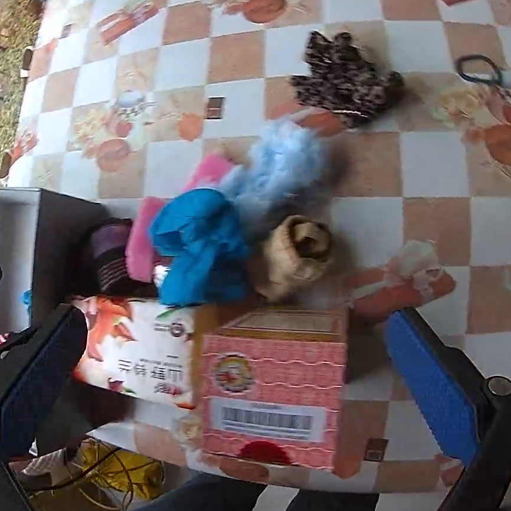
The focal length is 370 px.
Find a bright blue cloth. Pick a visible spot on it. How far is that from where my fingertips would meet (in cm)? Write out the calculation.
Where the fingertips would meet: at (238, 303), depth ~ 12.9 cm
Bright blue cloth: at (196, 229), depth ~ 27.5 cm
Ahead = object depth - fingertip depth = 27.5 - 12.9 = 14.6 cm
Right of the fingertips ~ -3.0 cm
Down from the fingertips ~ -1.6 cm
Total distance = sqrt(ahead**2 + right**2 + down**2) = sqrt(14.6**2 + (-3.0)**2 + (-1.6)**2) = 15.0 cm
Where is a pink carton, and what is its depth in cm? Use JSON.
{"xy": [272, 368], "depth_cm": 17.3}
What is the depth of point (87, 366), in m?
0.30
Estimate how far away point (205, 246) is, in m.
0.29
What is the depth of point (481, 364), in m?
0.25
